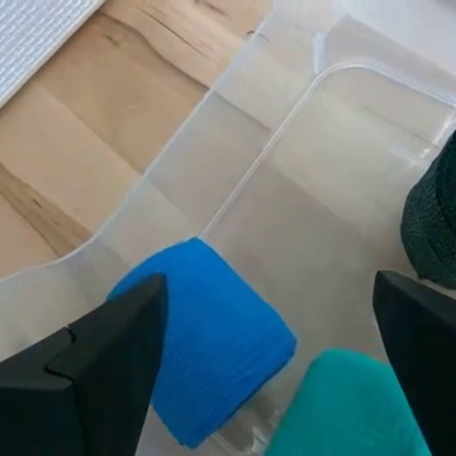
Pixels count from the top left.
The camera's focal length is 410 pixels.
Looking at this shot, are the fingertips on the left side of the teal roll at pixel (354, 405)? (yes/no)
yes

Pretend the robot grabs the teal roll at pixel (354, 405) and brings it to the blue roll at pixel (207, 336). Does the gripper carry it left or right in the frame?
left

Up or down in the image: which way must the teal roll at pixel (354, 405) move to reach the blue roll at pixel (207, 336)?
up

